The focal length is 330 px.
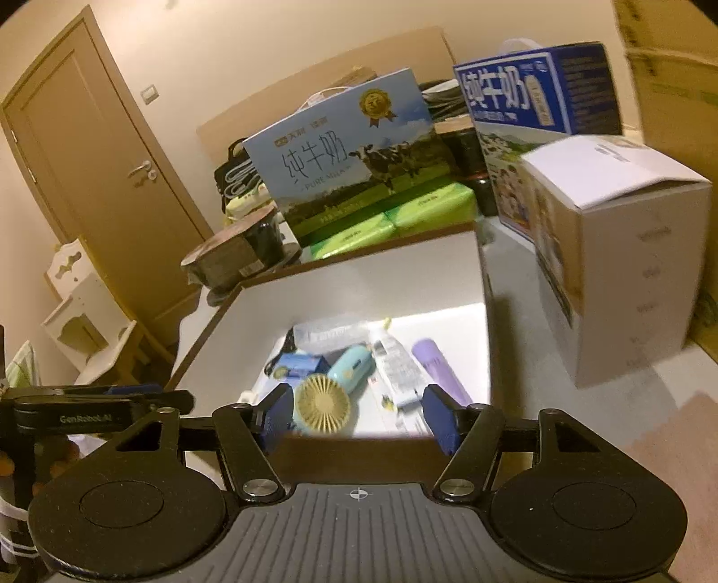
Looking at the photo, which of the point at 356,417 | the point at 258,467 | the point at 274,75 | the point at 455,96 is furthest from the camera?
the point at 274,75

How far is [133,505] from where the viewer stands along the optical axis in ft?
0.143

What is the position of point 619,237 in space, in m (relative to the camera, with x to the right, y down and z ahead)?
(0.174, -0.048, 0.168)

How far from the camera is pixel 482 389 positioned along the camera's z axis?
31.7 centimetres

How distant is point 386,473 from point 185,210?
5.809 feet

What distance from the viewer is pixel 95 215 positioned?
1.439 metres

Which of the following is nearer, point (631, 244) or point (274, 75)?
point (631, 244)

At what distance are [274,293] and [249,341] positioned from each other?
8.1 centimetres

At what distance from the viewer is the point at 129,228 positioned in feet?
5.055

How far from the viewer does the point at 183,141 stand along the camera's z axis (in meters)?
1.376

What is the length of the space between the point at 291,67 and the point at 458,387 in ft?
5.318

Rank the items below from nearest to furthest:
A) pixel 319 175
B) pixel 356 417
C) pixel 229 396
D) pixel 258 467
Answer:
pixel 258 467
pixel 356 417
pixel 229 396
pixel 319 175

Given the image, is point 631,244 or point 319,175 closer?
point 631,244

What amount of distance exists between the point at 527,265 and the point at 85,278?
1633 mm

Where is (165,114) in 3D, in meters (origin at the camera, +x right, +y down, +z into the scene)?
(-0.963, -0.990, 1.275)

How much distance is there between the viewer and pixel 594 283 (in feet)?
0.631

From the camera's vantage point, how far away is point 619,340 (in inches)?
8.61

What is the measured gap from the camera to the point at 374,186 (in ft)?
1.614

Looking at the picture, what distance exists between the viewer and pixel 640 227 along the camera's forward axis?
159mm

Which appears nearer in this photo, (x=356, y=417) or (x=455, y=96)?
(x=356, y=417)

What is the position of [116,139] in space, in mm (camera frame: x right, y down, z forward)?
(-1276, -910, 1265)

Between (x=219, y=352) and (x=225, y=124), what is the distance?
140.2cm

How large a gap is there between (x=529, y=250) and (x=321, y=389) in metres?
0.356
